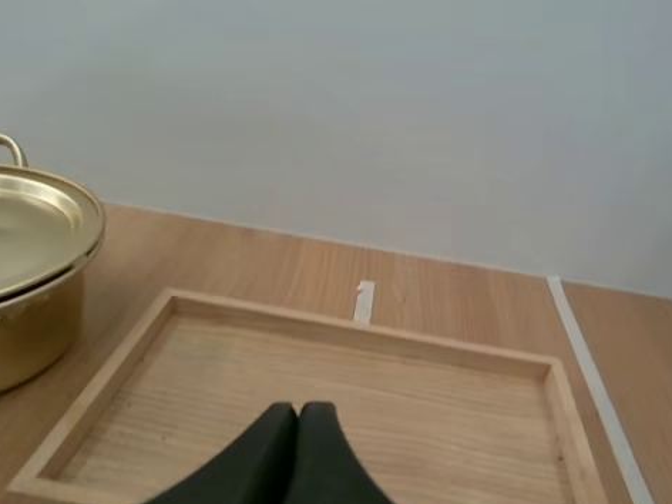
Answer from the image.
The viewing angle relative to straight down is 61°.
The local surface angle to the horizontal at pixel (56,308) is 76°.
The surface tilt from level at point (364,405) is 0°.
